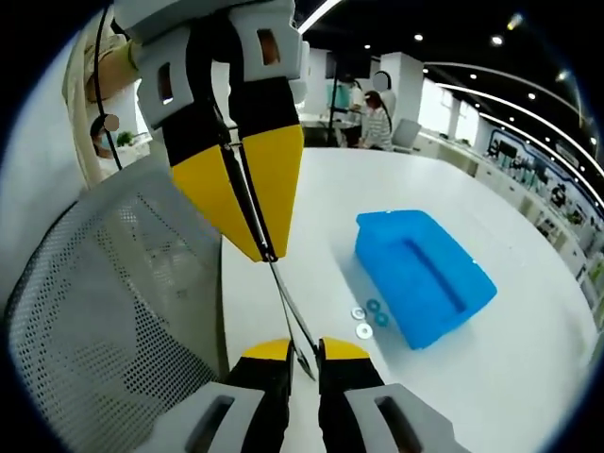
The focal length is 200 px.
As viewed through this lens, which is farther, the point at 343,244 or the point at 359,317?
the point at 343,244

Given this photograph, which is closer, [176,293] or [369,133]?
[176,293]

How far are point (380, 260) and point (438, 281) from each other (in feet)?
0.335

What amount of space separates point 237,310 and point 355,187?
1.176 feet

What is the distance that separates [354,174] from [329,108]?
1623mm

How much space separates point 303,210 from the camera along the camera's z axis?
0.337 meters

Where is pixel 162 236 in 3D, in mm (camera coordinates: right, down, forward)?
(-152, -6, 174)

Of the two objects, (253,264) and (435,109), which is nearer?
(253,264)

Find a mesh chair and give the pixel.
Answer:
(105,312)

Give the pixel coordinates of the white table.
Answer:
[528, 378]

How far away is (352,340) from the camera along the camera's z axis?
16.6 cm

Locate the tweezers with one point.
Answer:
[297, 317]

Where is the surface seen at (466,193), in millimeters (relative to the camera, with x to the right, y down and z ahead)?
(568, -169, 512)

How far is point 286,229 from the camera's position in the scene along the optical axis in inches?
2.71

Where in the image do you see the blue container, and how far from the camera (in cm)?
(425, 269), 23.3 cm

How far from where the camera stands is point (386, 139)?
6.012ft

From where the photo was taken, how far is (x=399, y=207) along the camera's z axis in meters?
0.371

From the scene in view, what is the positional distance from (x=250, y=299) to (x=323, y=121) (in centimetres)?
212.0

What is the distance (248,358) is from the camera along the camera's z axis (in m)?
0.074

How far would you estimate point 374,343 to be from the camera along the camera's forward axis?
161 mm

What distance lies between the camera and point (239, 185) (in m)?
0.067
